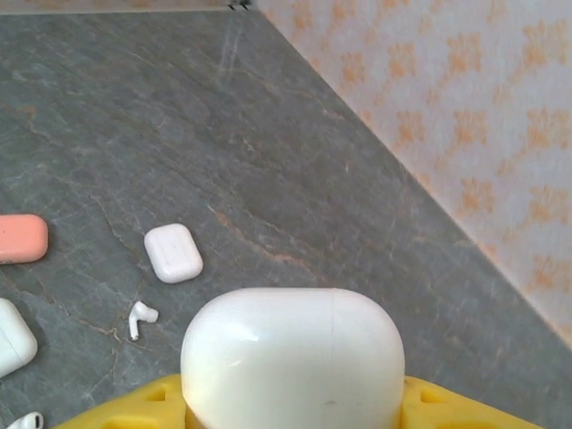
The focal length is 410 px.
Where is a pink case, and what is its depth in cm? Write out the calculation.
Pixel: (4, 239)
Edge pixels: (4, 215), (7, 263)
Size in pixels = √((7 - 4)² + (263 - 215)²) = 48 px
Real size ≈ 4.2 cm
Distance from the camera = focal length · real size / size in pixels = 410 · 4.2 / 48 = 35.9 cm
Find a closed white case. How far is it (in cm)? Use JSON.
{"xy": [293, 383], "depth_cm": 7.3}
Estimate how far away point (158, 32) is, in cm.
59.3
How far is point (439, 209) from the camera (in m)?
0.590
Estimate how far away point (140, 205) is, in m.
0.419
